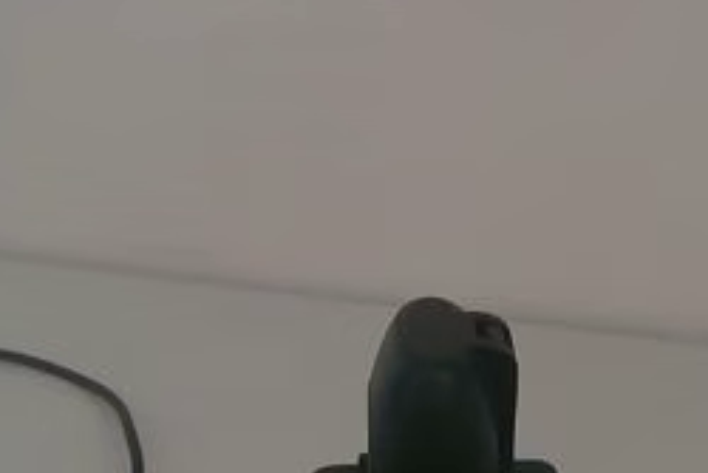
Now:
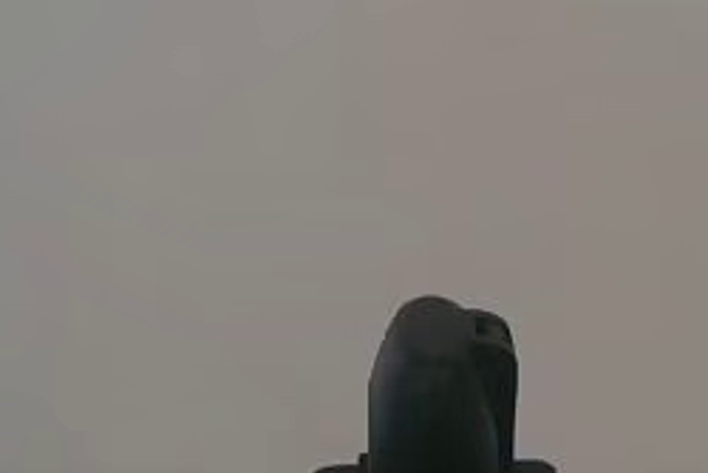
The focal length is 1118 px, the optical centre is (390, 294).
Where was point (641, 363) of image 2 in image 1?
[447, 159]
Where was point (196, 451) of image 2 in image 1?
[12, 198]
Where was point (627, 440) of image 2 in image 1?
[425, 233]
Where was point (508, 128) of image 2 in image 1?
out of view
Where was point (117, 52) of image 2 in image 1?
out of view
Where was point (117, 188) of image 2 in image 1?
out of view
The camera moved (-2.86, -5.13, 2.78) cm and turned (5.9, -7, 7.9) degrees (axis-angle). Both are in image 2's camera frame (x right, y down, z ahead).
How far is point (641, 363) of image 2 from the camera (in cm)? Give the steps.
Same point in image 1: (447, 159)
Lens distortion: small
Corrected for the turn = (447, 159) rotated by (-5.9, 7, -7.9) degrees = (573, 258)
Parallax in y = 258 - 363 = -105 px
Pixels from centre = 258 - 294 = -36 px
Depth = (focal length * move down - pixels from centre * move ahead) / parallax = (1118 * (-5.13) - (-36) * 2.78) / (-105) = (-5735.34 - (-100.08)) / (-105) = -5635.26 / (-105) = 53.7 cm
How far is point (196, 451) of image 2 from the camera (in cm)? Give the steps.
Same point in image 1: (12, 198)
Lens distortion: small
Corrected for the turn = (12, 198) rotated by (-5.9, 7, -7.9) degrees = (158, 356)
Parallax in y = 356 - 451 = -95 px
Pixels from centre = 356 - 294 = 62 px
Depth = (focal length * move down - pixels from centre * move ahead) / parallax = (1118 * (-5.13) - 62 * 2.78) / (-95) = (-5735.34 - 172.36) / (-95) = -5907.7 / (-95) = 62.2 cm
